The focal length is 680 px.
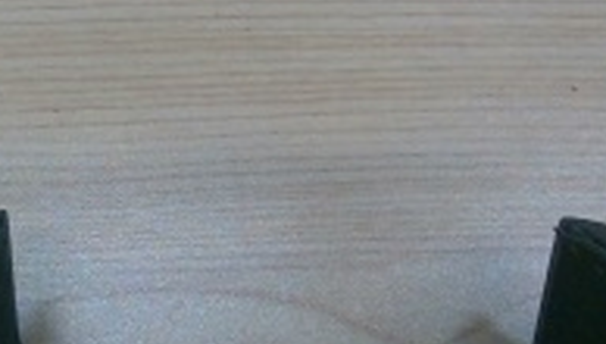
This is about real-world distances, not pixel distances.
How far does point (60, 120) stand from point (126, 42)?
21 millimetres

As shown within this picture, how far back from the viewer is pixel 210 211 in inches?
4.49

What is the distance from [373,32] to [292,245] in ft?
0.16

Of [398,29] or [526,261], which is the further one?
[398,29]

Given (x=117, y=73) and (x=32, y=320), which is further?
(x=117, y=73)

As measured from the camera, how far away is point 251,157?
4.74 inches

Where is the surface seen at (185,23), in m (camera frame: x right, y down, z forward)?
(-0.023, -0.029, 0.135)

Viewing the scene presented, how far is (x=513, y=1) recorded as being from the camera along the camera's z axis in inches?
5.77

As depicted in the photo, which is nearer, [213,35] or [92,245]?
[92,245]

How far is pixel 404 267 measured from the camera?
0.368ft

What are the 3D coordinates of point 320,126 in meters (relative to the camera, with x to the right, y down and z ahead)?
(0.003, -0.008, 0.125)

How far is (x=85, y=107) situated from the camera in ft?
0.40

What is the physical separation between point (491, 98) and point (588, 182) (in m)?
0.02

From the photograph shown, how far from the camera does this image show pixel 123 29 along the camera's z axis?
133mm

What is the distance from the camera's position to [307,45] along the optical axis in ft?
0.44

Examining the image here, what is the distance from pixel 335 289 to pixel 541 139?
0.160 ft

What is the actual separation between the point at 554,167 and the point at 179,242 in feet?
0.22

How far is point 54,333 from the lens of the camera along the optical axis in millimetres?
100

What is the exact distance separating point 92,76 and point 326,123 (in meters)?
0.04

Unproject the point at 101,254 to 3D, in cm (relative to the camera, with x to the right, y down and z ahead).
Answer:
(-3.3, 1.3, 10.7)

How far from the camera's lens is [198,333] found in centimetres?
10.2
